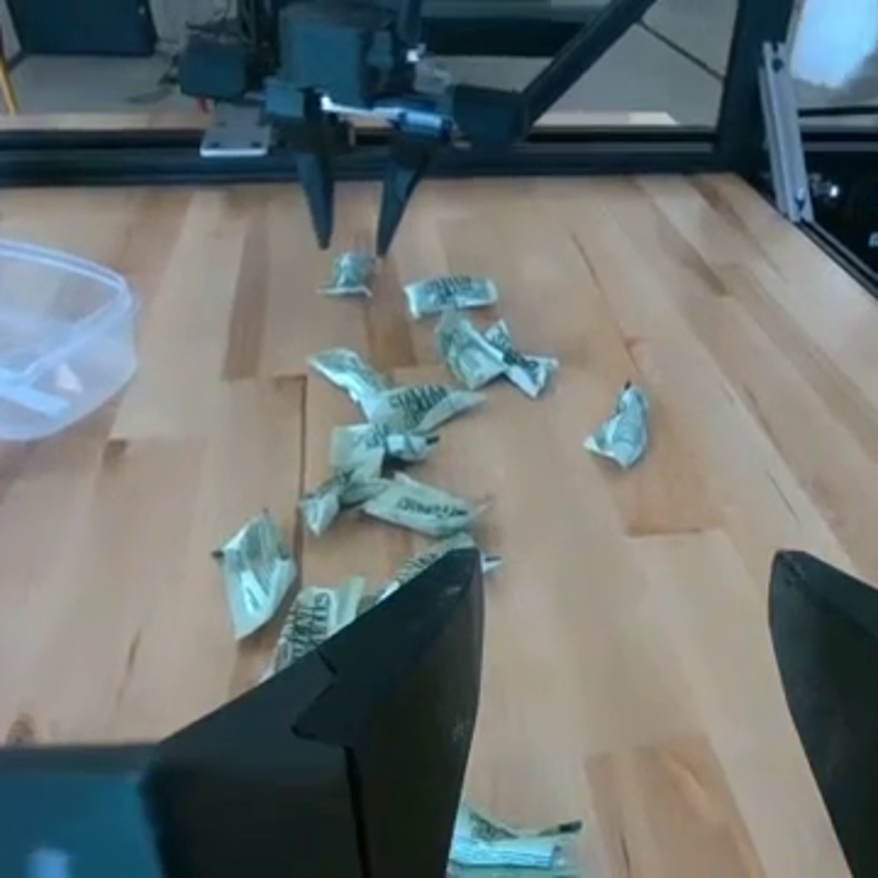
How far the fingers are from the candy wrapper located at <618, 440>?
26.2cm

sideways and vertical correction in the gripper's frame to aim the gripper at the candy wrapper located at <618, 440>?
right: 1.7cm, then down: 6.8cm

